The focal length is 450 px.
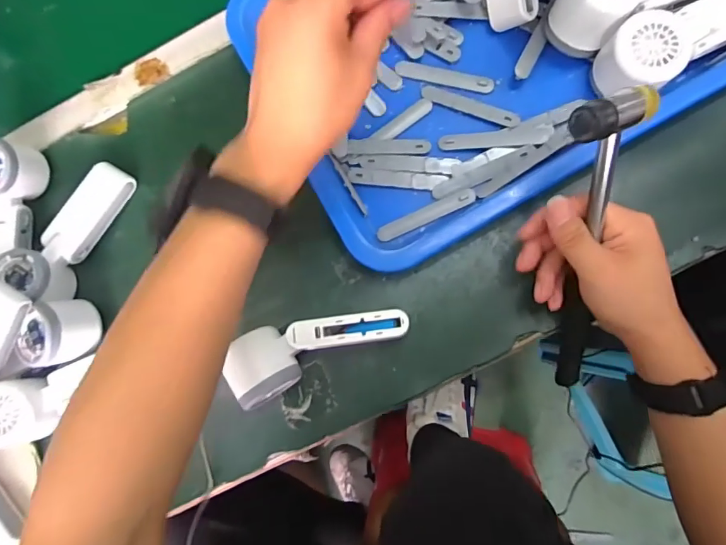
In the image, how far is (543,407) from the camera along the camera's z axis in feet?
3.58

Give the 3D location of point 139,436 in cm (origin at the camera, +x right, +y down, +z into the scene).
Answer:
(-11.5, 8.4, 22.8)

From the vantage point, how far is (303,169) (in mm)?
274

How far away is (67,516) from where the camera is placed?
212 millimetres

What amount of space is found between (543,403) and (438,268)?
0.84 metres

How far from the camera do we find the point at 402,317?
14.66 inches

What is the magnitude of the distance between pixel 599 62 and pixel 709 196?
148 millimetres

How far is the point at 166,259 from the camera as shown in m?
0.26

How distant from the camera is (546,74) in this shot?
0.42 metres

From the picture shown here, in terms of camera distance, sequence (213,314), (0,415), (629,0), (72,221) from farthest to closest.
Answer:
(72,221) > (0,415) > (629,0) > (213,314)

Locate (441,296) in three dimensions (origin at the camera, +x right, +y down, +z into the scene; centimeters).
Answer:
(7.1, 2.2, 40.8)

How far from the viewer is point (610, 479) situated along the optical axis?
1049mm

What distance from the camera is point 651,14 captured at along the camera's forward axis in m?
0.36

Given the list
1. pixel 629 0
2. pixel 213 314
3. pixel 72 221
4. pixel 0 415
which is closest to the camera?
pixel 213 314

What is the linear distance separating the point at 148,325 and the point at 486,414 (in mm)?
1063

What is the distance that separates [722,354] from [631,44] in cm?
24.6

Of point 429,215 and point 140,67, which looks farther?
point 140,67

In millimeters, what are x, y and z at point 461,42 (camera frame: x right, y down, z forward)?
(94, -220, 433)

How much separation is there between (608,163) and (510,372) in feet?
2.97

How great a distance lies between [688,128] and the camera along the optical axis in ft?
1.32

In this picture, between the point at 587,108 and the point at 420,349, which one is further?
the point at 420,349

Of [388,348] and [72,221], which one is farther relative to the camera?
[72,221]

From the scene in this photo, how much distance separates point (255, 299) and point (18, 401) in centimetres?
23.8
